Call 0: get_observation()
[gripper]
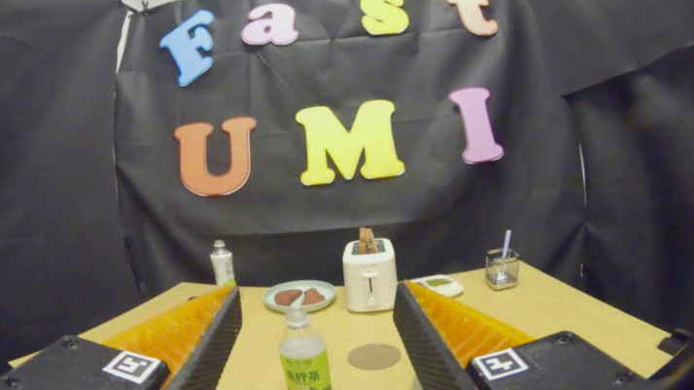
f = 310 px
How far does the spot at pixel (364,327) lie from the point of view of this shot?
62.9 cm.

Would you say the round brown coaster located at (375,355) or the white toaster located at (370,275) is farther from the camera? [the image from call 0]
The white toaster.

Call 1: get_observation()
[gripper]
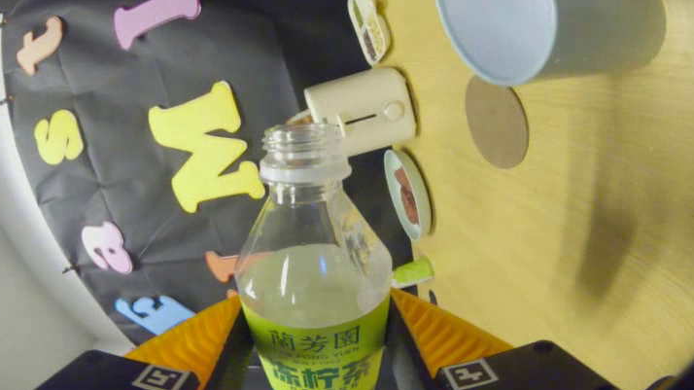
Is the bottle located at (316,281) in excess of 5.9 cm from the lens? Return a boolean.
True

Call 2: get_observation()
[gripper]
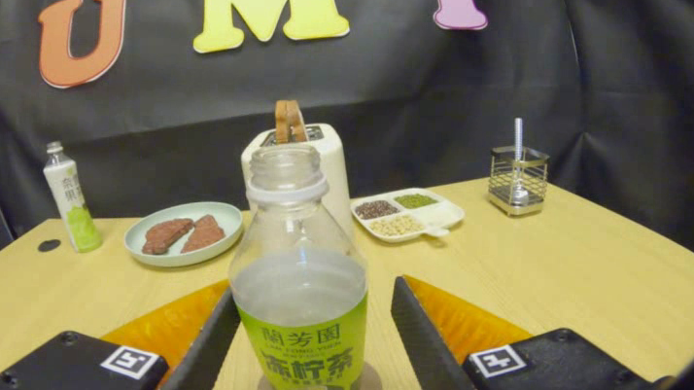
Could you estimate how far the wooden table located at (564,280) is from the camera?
27.9 cm.

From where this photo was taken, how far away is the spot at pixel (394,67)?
62.2 cm.

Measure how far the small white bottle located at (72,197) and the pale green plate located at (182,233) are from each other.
20.0 cm.

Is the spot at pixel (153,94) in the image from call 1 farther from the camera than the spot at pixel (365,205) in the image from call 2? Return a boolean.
True

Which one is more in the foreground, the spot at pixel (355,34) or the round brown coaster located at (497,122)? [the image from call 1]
The round brown coaster located at (497,122).

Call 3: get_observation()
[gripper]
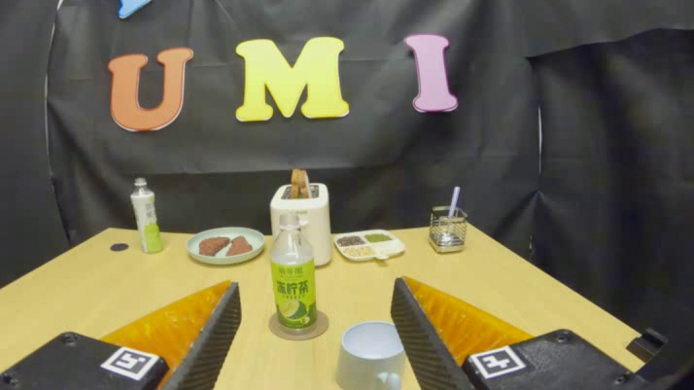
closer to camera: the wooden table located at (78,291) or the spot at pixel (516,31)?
The wooden table located at (78,291).

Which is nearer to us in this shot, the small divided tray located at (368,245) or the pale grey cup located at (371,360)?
The pale grey cup.

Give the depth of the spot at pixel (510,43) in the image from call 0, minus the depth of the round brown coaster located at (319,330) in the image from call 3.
59.9 cm.

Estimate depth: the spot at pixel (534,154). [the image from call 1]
24.1 cm.

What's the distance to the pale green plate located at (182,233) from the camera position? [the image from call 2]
44.1 cm.

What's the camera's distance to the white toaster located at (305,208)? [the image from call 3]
62.4 cm.

